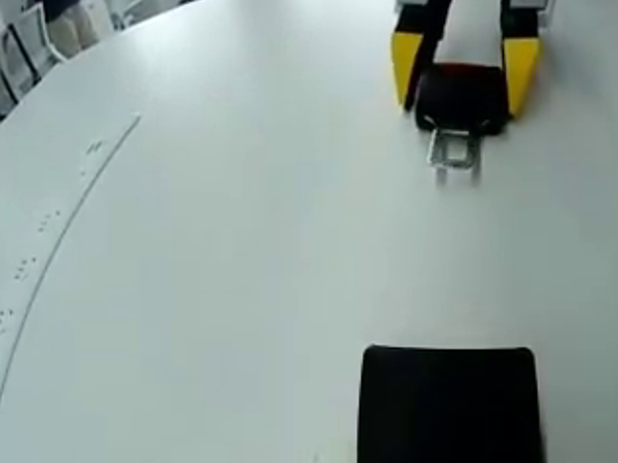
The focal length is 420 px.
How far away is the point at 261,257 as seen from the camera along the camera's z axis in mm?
189

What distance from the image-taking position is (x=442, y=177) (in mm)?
193

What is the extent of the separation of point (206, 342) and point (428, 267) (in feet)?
0.320

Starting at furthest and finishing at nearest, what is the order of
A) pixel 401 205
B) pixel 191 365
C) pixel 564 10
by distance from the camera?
1. pixel 564 10
2. pixel 401 205
3. pixel 191 365

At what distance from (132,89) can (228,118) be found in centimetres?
20.0

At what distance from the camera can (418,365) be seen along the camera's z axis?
0.339 feet

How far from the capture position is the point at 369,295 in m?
0.161

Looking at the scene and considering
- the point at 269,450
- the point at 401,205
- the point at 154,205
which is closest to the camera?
the point at 269,450

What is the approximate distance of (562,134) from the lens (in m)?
0.196

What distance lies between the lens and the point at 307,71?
0.308 meters

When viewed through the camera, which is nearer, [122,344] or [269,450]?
[269,450]

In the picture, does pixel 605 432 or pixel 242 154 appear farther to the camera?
pixel 242 154

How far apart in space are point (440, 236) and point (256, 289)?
0.270 feet

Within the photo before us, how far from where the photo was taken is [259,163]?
239mm

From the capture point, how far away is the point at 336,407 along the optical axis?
0.441 ft

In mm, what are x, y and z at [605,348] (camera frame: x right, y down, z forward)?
(104, 41, 116)

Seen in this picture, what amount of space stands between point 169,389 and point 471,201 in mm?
156

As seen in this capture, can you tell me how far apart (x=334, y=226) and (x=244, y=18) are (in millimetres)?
394

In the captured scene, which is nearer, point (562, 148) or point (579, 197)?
point (579, 197)

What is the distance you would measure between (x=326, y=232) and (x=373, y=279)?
35 millimetres

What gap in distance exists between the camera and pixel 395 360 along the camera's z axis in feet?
0.352

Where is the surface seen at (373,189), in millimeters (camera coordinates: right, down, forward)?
(31, -20, 199)

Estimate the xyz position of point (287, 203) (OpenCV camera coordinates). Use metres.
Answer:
(-0.011, -0.014, 0.209)
